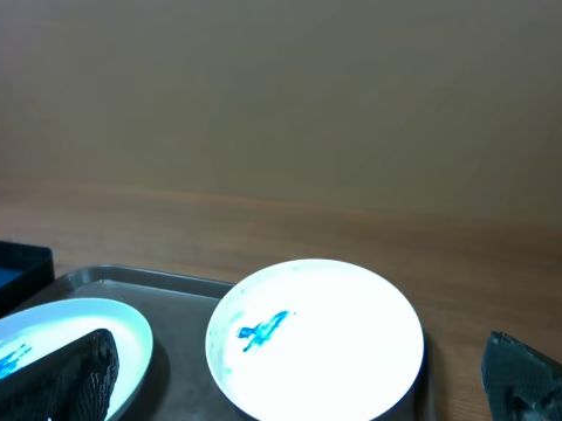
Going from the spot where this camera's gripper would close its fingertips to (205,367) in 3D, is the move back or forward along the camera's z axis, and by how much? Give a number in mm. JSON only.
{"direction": "forward", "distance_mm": 235}

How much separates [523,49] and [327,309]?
0.414 meters

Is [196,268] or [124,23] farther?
[124,23]

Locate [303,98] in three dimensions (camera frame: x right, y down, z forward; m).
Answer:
(0.036, -0.172, 0.584)

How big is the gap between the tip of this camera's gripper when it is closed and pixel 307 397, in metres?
0.222

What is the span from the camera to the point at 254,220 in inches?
23.70

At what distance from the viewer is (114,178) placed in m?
0.773

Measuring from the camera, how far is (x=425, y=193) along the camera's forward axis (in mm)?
585

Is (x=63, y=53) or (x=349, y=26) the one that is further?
(x=63, y=53)

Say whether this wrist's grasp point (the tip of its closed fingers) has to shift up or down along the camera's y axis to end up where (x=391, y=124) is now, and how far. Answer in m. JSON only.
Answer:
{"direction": "up", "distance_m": 0.163}

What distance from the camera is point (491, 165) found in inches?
21.11

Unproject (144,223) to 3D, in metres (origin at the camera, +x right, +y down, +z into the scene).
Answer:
(-0.213, 0.021, 0.608)

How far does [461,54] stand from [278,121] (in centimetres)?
28.1

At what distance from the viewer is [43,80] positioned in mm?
725

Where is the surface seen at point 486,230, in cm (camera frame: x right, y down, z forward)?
(30.1, 3.0, 54.0)

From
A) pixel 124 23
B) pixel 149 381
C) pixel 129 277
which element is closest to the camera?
pixel 149 381

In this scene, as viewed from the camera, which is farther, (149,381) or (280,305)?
(280,305)

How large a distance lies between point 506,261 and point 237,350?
0.357 meters

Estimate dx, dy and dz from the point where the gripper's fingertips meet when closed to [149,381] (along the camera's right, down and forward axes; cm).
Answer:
(-11.3, 10.8, 22.4)

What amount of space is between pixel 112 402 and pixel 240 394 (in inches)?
3.96

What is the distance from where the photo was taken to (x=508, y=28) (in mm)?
461

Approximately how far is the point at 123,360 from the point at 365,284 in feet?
0.756

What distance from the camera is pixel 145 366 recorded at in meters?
0.308

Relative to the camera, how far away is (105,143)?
2.436 feet

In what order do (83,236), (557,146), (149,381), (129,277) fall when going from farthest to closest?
(83,236)
(557,146)
(129,277)
(149,381)

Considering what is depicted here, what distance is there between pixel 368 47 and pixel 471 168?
0.233 meters

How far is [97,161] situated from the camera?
0.769 m
